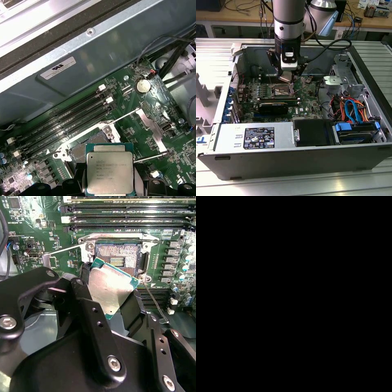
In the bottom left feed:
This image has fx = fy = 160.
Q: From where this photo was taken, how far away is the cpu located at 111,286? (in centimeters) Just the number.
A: 14.6
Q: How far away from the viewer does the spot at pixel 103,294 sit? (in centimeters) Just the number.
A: 15.2
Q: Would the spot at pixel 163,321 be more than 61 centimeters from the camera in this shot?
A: no
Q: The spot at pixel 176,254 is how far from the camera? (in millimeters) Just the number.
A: 213
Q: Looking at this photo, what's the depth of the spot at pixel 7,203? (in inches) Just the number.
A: 7.2
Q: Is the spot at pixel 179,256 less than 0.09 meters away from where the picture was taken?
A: no
